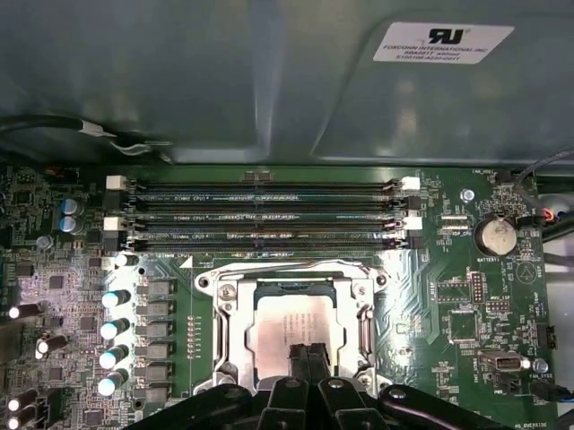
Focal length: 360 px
How wide is the coin cell battery seen at <493, 236>, so I know how far to open the claw?
(1) 2.3 cm (2) 3.4 cm (3) 5.0 cm (4) 7.3 cm
(1) 2.3 cm

Along the viewing direction, how far away is the coin cell battery seen at <493, 236>?
(1) 19.5 cm (2) 9.5 cm
(1) 19.5 cm

What's the distance from my viewpoint to the motherboard seen at <449, 296>?
(1) 40.1 cm (2) 82.2 cm (3) 19.6 cm
(3) 19.6 cm

